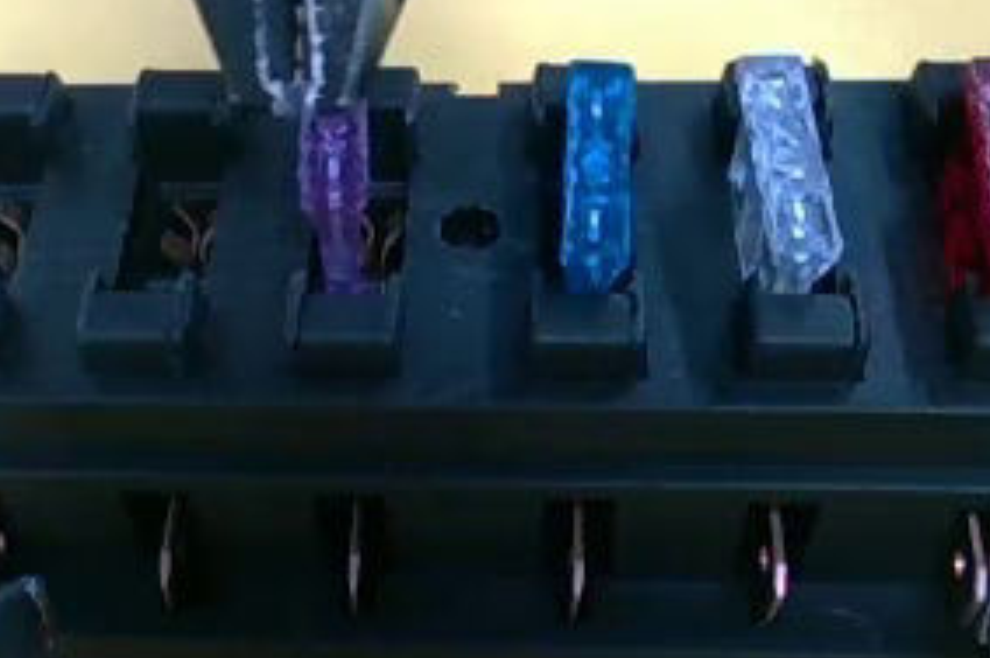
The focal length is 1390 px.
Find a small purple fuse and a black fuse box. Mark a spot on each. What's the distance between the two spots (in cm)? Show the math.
Small purple fuse: at (334, 131), depth ≈ 9.6 cm
Black fuse box: at (467, 474), depth ≈ 10.2 cm
Offset in the image plane ≈ 2.6 cm
Depth offset = 10.2 - 9.6 = 0.6 cm
Straight-line distance = sqrt(offset in the image plane^2 + depth offset^2) = sqrt(2.6^2 + 0.6^2) = 2.7 cm
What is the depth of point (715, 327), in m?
0.10
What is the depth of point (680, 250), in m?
0.10
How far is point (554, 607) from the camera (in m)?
0.11
